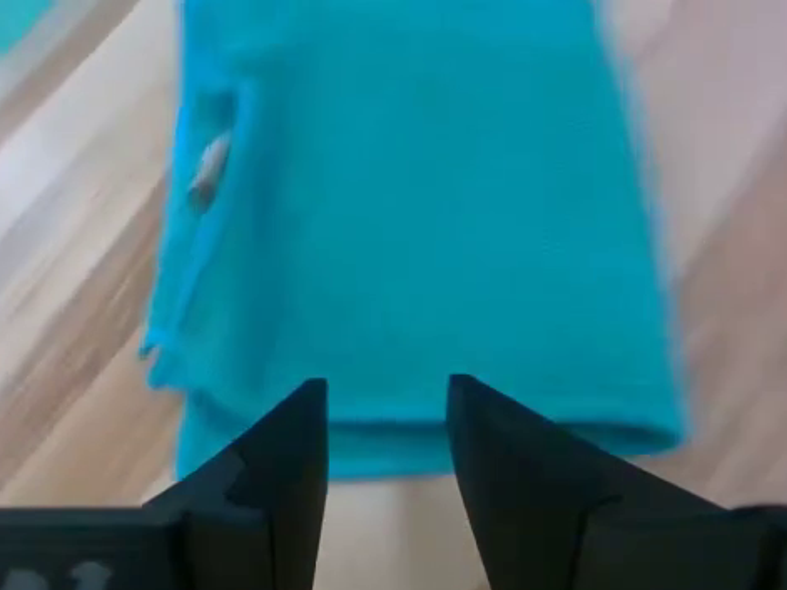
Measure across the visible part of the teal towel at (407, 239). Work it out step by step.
Real size ≈ 15.3 cm
Opposite edges: (164, 239), (654, 239)
Apparent size = 654 - 164 = 490 px
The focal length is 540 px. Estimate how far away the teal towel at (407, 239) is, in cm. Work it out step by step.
Depth = focal length × real size / apparent size = 540 × 15.3 / 490 = 16.9 cm
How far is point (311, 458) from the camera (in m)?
0.080
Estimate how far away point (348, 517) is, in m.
0.144
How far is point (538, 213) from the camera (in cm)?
15.8
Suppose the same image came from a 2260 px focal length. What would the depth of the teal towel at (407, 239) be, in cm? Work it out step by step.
Depth = focal length × real size / apparent size = 2260 × 15.3 / 490 = 70.6 cm
